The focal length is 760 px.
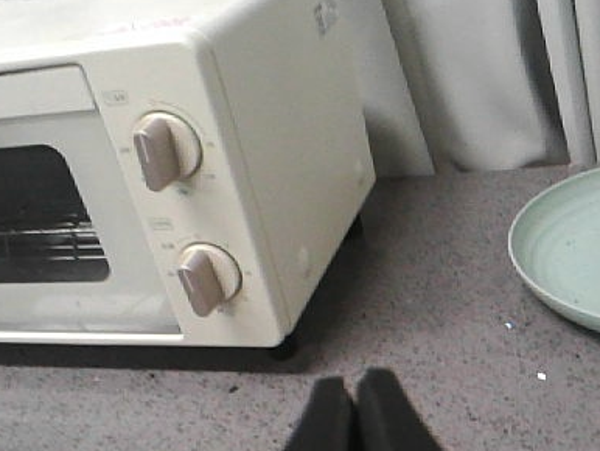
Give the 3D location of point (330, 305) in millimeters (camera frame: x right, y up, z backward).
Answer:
(20, -53, -502)

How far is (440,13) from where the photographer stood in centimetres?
59.5

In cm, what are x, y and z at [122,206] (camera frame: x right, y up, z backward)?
(-9.4, 1.0, -41.3)

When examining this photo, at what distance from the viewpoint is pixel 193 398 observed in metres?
0.45

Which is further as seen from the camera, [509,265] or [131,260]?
[509,265]

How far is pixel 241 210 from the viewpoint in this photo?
38.7 cm

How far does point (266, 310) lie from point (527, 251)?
0.579 ft

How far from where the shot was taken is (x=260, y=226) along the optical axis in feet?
1.31

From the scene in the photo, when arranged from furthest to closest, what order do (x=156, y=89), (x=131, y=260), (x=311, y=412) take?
(x=131, y=260), (x=156, y=89), (x=311, y=412)

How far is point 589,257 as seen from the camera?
1.544 ft

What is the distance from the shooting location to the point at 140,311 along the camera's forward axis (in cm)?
45.2

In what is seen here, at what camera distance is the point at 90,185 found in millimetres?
413

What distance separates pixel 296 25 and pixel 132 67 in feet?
0.38

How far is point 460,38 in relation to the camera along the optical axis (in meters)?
0.60

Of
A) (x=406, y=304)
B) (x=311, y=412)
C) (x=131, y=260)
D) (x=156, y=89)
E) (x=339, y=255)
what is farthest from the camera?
(x=339, y=255)

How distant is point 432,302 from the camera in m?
0.48

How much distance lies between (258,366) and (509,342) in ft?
0.49

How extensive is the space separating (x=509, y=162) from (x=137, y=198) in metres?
0.36

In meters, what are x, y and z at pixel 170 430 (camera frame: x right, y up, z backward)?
(-0.071, -0.113, -0.430)

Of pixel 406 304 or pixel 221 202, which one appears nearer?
pixel 221 202

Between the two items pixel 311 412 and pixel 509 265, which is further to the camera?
pixel 509 265

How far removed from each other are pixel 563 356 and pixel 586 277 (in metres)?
0.07

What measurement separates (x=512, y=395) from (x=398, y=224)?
8.51 inches
